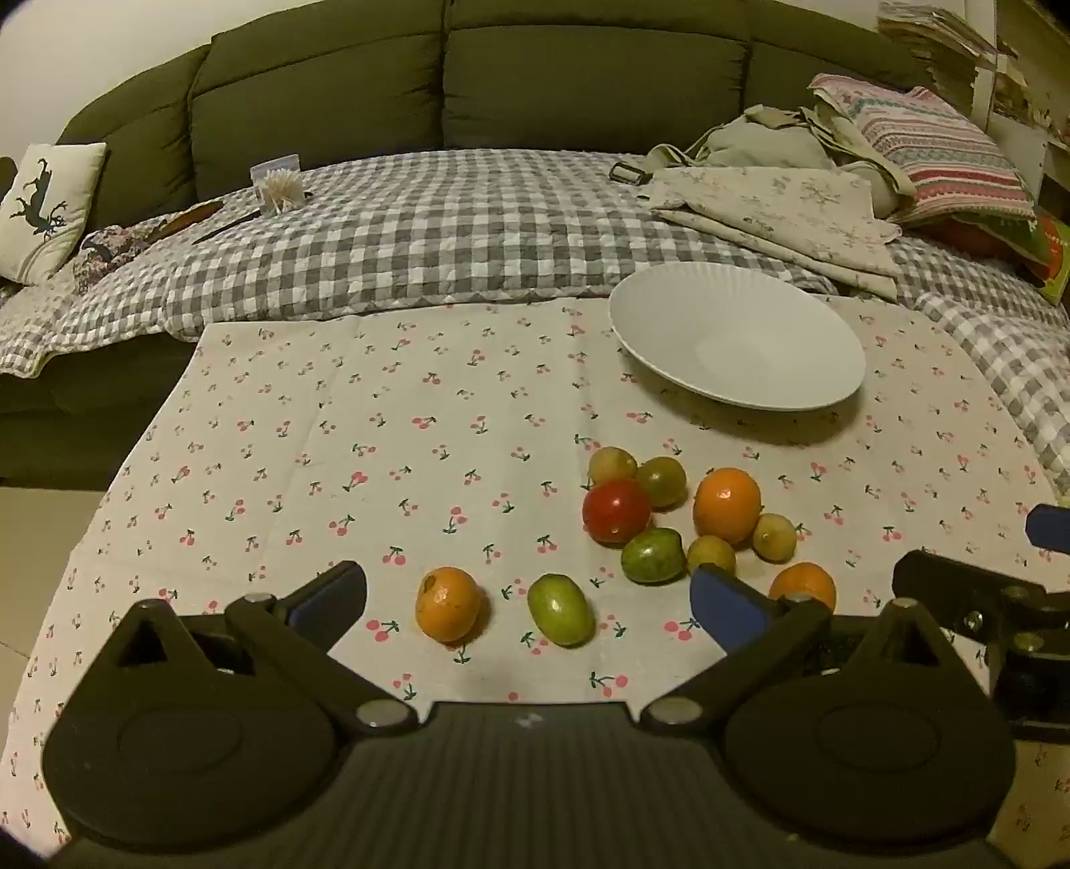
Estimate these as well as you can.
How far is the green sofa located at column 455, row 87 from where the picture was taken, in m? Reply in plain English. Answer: Relative to the camera, the green sofa located at column 455, row 87 sits at a depth of 0.76 m.
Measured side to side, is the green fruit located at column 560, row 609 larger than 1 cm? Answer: Yes.
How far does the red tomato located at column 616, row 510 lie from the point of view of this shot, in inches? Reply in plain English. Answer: From the viewpoint of this photo, the red tomato located at column 616, row 510 is 10 in away.
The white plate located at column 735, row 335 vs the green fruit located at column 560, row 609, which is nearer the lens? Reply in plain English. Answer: From the camera's viewpoint, the closer of the white plate located at column 735, row 335 and the green fruit located at column 560, row 609 is the green fruit.
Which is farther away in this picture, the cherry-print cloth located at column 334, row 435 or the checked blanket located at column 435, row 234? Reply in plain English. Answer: Of the cherry-print cloth located at column 334, row 435 and the checked blanket located at column 435, row 234, the more distant from the viewpoint is the checked blanket.
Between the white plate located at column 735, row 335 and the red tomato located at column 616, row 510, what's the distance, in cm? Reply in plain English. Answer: A string stretched from the white plate located at column 735, row 335 to the red tomato located at column 616, row 510 would measure 24 cm.
